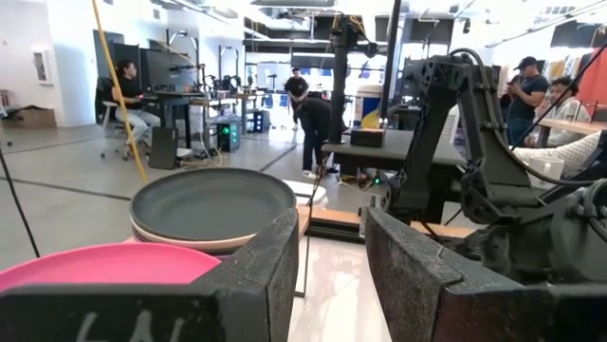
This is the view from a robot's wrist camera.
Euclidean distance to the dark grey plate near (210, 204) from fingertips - 0.333 m
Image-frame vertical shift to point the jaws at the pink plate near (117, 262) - down
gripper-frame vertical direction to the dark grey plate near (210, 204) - down
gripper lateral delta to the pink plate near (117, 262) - left by 0.170 m
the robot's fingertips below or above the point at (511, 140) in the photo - below
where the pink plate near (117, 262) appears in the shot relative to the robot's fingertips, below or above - below
